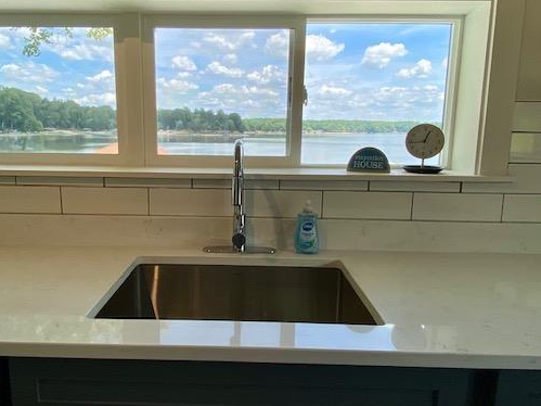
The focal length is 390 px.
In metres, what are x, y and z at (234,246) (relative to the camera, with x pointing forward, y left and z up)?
(1.23, 0.12, -0.14)

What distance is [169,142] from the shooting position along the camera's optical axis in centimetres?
139

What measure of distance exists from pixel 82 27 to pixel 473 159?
4.59ft

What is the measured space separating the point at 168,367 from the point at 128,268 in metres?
0.45

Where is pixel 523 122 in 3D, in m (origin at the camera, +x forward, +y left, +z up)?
(1.27, -0.79, 0.26)

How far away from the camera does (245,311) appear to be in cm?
125

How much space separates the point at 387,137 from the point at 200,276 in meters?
0.85

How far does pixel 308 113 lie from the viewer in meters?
1.42

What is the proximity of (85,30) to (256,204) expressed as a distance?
33.9 inches

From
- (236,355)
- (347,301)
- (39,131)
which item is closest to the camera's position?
(236,355)

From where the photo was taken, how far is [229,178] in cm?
127

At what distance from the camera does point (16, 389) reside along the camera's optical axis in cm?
74

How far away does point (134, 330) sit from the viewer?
76 cm

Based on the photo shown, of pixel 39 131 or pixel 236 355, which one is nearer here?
pixel 236 355

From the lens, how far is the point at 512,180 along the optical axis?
4.21 ft

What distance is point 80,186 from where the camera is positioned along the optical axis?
124 cm

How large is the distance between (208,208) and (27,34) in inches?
35.6

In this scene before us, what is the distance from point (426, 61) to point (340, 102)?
13.1 inches

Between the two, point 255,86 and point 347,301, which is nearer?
point 347,301

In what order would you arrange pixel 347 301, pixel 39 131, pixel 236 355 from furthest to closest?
pixel 39 131 → pixel 347 301 → pixel 236 355

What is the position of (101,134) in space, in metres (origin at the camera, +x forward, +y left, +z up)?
(1.36, 0.62, 0.25)

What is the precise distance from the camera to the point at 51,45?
1300 mm
